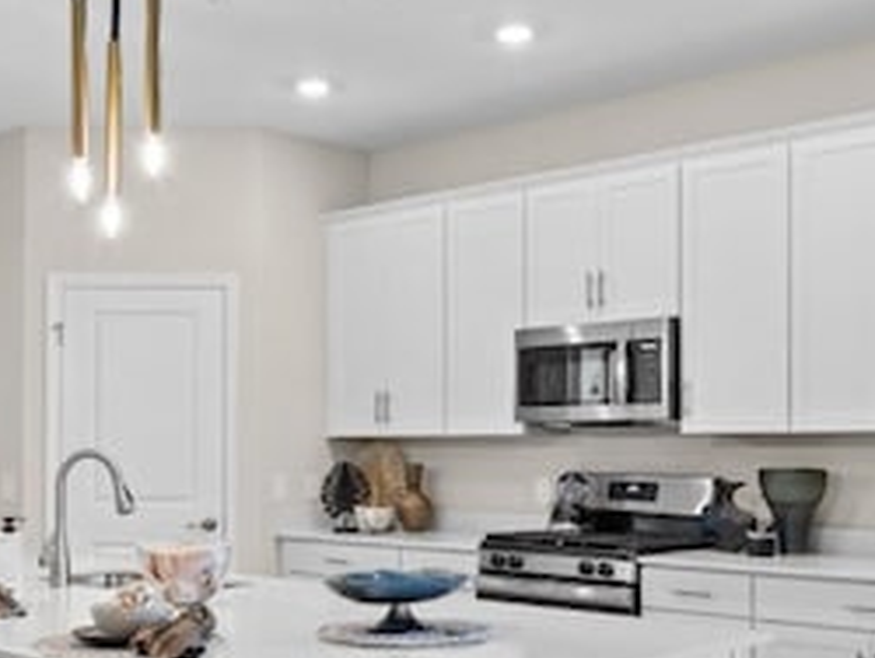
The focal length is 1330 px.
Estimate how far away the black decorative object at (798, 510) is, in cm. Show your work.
Opposite edges: (793, 466), (793, 555)
Real size ~ 32.3 cm
Size in pixels = 555 - 466 = 89 px
Distance from the camera = focal length * real size / size in pixels = 1330 * 32.3 / 89 = 482.7 cm
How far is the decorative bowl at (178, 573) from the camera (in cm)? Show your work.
Opposite edges: (141, 572), (225, 572)
Real size ~ 16.9 cm
Size in pixels = 225 - 141 = 84 px
Distance from the camera = focal length * real size / size in pixels = 1330 * 16.9 / 84 = 267.6 cm
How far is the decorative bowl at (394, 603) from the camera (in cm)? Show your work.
Opposite edges: (326, 581), (466, 581)
Real size ~ 27.3 cm
Size in pixels = 466 - 326 = 140 px
Distance from the camera = focal length * real size / size in pixels = 1330 * 27.3 / 140 = 259.4 cm
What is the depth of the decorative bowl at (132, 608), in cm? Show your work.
Opposite edges: (91, 626), (166, 596)
Real size ~ 15.4 cm
Size in pixels = sqrt((166 - 91)**2 + (626 - 596)**2) = 81 px
Distance from the camera = focal length * real size / size in pixels = 1330 * 15.4 / 81 = 252.9 cm
